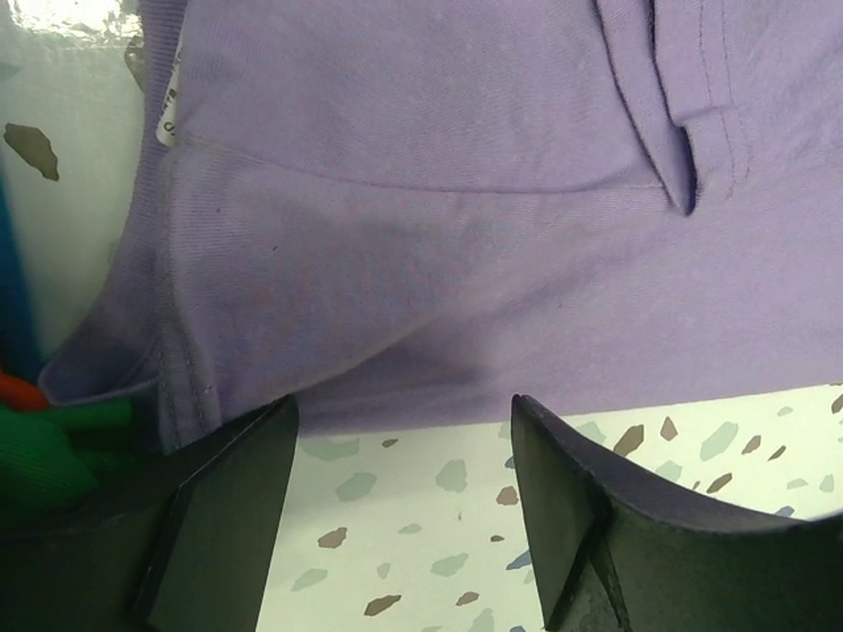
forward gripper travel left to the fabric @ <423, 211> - 3.2 cm
